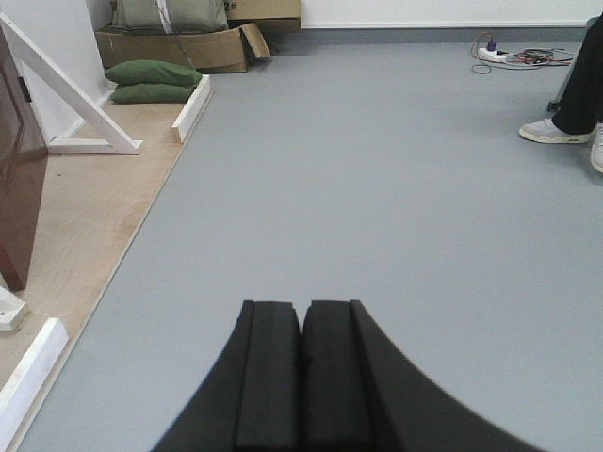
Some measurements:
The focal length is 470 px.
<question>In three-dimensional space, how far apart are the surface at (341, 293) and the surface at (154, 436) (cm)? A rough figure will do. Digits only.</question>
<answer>60</answer>
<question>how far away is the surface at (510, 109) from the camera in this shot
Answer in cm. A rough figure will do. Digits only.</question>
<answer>237</answer>
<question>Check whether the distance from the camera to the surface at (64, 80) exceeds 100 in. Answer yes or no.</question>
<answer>no</answer>
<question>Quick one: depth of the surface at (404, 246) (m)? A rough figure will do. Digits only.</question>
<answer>1.52</answer>
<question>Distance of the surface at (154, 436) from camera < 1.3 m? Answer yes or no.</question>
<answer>yes</answer>
